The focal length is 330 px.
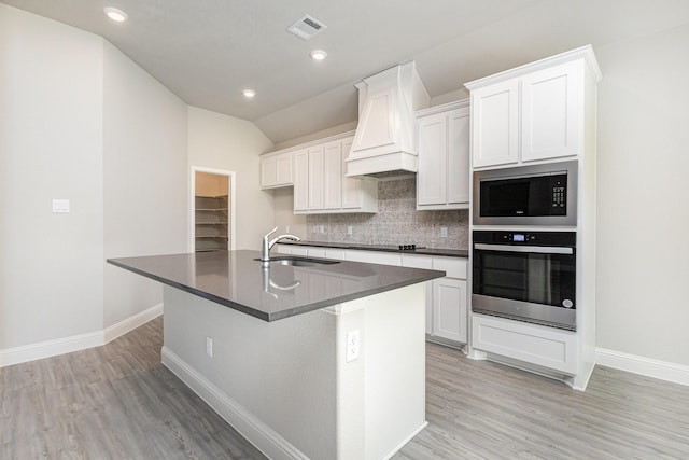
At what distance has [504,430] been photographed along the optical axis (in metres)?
1.93

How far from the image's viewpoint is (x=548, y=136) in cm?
252

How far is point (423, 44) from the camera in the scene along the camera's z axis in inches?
130

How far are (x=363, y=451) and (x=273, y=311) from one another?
0.94m

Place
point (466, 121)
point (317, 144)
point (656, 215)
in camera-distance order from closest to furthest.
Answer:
1. point (656, 215)
2. point (466, 121)
3. point (317, 144)

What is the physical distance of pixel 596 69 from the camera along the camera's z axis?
8.70 ft

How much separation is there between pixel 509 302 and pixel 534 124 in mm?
1408

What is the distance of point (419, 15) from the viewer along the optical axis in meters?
2.82

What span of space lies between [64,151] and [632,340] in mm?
5164

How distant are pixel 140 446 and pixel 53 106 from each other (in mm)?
2998

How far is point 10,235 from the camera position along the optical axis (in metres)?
2.82

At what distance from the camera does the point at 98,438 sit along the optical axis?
72.8 inches

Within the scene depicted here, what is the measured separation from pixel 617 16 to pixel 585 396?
280 centimetres

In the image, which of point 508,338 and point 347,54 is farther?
point 347,54

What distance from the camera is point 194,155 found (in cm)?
513

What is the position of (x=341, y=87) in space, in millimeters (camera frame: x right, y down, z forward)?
(-35, -1830, 4309)

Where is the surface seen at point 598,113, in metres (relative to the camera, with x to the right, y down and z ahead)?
(2.15, -0.99, 2.84)

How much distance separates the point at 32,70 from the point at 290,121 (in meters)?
3.14

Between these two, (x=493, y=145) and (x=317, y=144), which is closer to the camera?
(x=493, y=145)

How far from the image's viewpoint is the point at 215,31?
10.2 feet

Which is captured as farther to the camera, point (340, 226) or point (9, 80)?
point (340, 226)

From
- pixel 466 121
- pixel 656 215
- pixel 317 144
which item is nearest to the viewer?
pixel 656 215

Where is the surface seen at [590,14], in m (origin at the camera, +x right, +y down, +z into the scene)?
(1.90, -1.66, 2.58)
